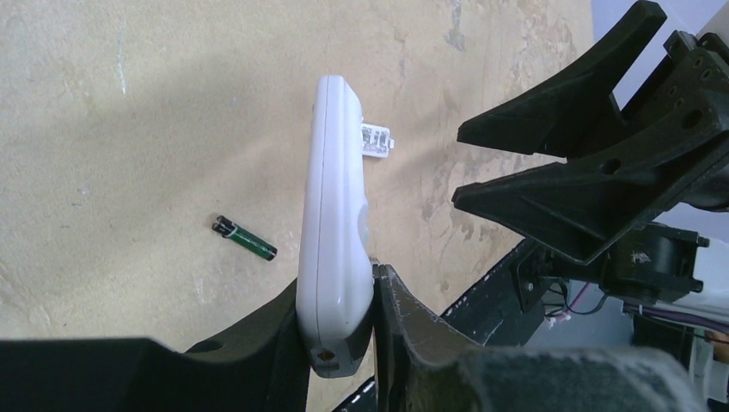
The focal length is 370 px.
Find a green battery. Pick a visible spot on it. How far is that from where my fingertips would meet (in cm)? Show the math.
Where the fingertips would meet: at (350, 270), depth ≈ 14.8 cm
Green battery: at (226, 227), depth ≈ 21.5 cm
Ahead = object depth - fingertip depth = 21.5 - 14.8 = 6.7 cm
Right of the fingertips ≈ -7.6 cm
Down from the fingertips ≈ -1.3 cm
Total distance = √(ahead² + right² + down²) = √(6.7² + (-7.6)² + (-1.3)²) = 10.2 cm
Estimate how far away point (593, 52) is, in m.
0.211
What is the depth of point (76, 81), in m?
0.174
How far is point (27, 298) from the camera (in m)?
0.168
